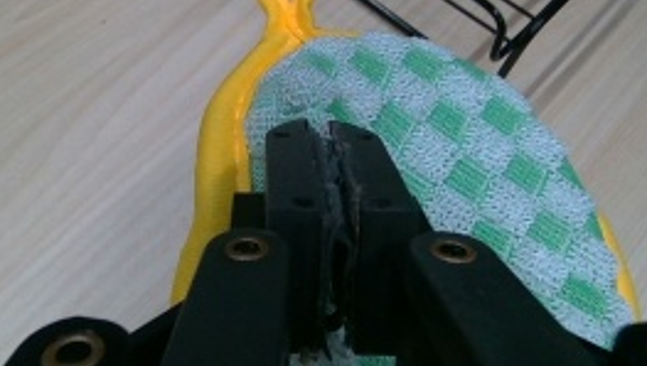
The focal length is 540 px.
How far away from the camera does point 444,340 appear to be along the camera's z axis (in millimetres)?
66

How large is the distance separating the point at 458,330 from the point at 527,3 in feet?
0.841

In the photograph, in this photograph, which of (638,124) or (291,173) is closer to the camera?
(291,173)

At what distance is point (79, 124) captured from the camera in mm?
225

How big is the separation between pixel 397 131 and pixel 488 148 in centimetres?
2.4

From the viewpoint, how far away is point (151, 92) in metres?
0.235

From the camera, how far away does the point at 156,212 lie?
21.2 centimetres

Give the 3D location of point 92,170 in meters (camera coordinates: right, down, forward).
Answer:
(-0.097, -0.005, 0.216)

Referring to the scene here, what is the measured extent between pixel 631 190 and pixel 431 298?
0.666 feet

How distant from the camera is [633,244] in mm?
225

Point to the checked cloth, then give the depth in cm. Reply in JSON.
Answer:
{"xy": [466, 141], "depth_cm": 14.2}

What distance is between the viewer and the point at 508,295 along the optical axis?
67 mm

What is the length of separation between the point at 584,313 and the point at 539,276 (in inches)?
0.41

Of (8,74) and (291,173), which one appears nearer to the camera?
(291,173)

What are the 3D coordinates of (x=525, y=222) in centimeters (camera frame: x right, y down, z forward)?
(4.7, 0.9, 13.0)

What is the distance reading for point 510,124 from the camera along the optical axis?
0.484 ft

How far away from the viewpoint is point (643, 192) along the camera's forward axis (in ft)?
0.774

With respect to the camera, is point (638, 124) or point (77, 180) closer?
point (77, 180)
